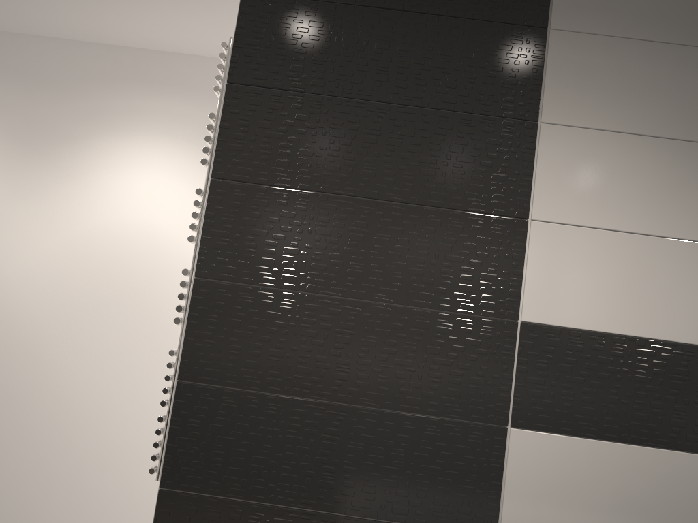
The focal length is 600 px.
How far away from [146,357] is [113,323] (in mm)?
225

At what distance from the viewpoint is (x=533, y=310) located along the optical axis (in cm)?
163

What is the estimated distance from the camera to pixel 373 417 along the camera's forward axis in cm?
160

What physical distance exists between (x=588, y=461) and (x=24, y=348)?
2.47 metres

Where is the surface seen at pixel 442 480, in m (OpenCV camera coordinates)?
(0.25, 0.62, 1.58)

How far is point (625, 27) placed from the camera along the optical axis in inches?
68.0

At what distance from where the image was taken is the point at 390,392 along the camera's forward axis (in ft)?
5.28

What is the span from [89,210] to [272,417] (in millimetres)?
1770

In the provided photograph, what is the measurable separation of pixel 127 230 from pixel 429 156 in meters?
1.76

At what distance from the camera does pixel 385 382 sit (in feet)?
5.29

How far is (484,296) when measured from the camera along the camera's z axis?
5.37ft

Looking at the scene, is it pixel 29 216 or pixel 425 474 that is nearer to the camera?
pixel 425 474

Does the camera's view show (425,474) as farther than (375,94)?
No

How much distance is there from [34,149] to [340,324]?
6.91 ft

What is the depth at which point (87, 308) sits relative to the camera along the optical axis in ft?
9.31

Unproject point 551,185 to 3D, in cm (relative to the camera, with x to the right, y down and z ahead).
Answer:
(56, -16, 167)

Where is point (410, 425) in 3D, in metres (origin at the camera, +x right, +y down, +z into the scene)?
(0.16, 0.49, 1.60)

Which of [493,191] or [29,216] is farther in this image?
[29,216]

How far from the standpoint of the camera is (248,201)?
1.68 metres

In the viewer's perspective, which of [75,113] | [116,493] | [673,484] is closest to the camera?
[673,484]

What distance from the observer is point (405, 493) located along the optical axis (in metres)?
1.58

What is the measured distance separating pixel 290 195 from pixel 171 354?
553 millimetres

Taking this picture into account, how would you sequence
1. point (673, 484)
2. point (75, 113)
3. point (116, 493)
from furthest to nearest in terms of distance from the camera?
point (75, 113) → point (116, 493) → point (673, 484)
